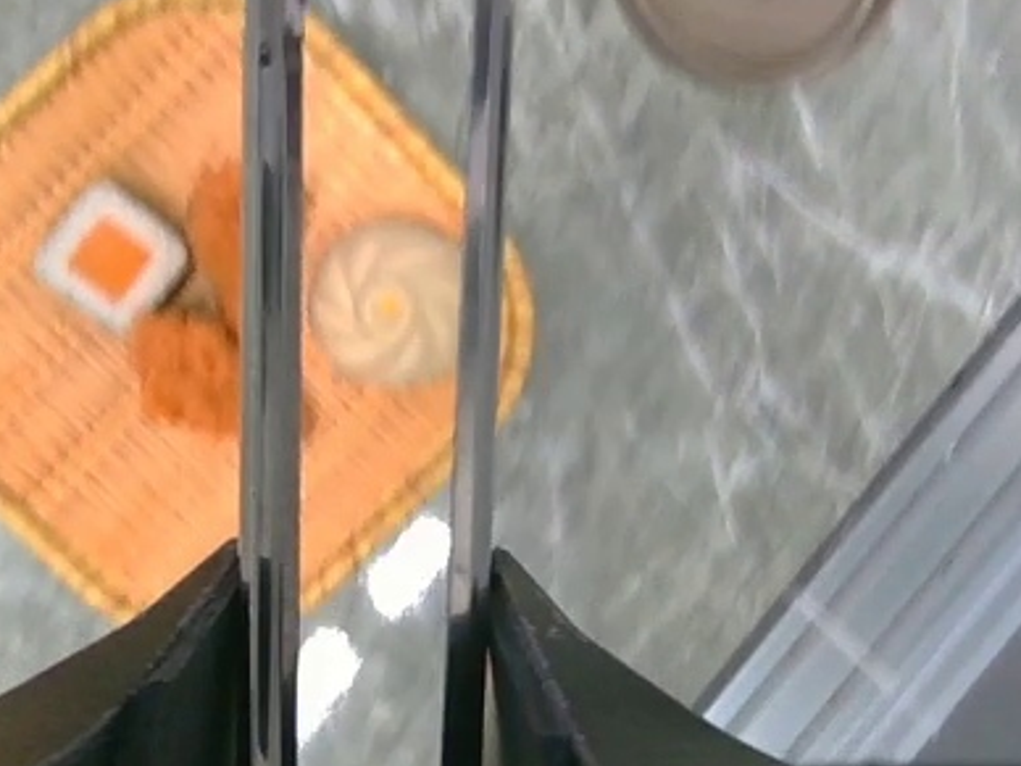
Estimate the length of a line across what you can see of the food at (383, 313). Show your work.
Real span ≈ 5.6 cm
Endpoints: (381, 385), (387, 219)
Span in pixels = √((387 − 381)² + (385 − 219)²) = 166 px
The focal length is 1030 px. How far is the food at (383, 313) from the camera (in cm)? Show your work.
Depth = focal length × real span / span in pixels = 1030 × 5.6 / 166 = 34.7 cm
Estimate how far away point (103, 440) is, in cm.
36.8
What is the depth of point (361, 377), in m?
0.36
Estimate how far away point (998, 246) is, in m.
0.42
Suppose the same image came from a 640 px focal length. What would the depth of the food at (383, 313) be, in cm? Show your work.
Depth = focal length × real span / span in pixels = 640 × 5.6 / 166 = 21.6 cm
